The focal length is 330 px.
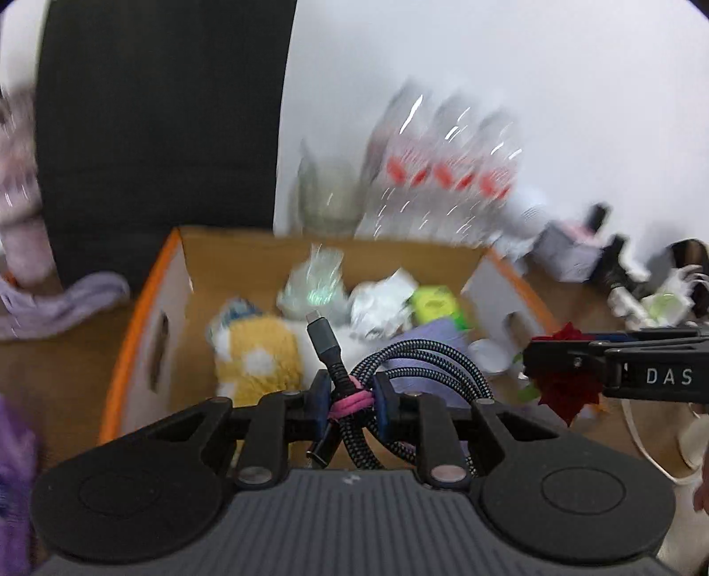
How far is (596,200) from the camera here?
0.486 metres

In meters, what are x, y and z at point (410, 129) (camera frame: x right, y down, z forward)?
(0.063, -0.188, 0.333)

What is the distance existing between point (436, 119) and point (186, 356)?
365 mm

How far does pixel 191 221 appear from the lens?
27.3cm

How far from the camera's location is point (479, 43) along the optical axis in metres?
0.296

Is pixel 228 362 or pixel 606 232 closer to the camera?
pixel 228 362

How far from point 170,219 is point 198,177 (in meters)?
0.050

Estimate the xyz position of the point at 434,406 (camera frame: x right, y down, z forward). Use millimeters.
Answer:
(24, 32, 92)

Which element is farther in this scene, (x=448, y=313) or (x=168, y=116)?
(x=448, y=313)

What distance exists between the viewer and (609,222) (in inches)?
20.81

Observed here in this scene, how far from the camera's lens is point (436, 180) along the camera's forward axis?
1.186ft

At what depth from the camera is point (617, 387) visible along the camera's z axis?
9.2 cm

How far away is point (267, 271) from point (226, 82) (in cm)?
17.9

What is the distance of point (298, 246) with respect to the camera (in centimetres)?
30.1

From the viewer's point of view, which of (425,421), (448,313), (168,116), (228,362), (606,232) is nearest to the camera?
(425,421)

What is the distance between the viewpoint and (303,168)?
0.365 meters

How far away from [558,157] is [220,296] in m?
0.519
